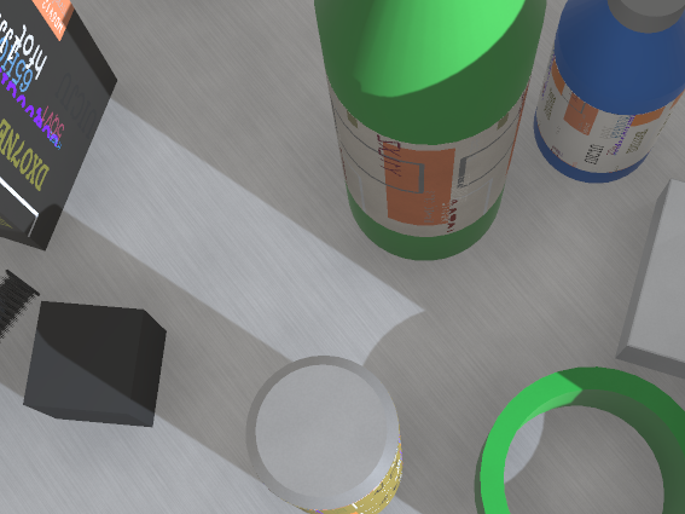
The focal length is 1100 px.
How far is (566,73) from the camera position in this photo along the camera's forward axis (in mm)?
453

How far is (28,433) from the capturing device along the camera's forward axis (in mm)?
517

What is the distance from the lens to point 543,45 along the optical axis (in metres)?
0.555

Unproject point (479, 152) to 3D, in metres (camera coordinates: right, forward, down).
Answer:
(0.050, 0.404, -0.038)

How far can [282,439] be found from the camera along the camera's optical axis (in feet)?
1.231

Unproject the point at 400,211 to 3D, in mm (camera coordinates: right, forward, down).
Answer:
(24, 460, -19)

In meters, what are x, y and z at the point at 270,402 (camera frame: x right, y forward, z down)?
(-0.025, 0.379, 0.050)

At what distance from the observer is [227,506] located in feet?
1.649

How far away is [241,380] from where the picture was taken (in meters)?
0.518

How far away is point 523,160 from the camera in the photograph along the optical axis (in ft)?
1.769

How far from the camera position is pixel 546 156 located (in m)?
0.535

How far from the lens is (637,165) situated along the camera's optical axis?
52.7 cm
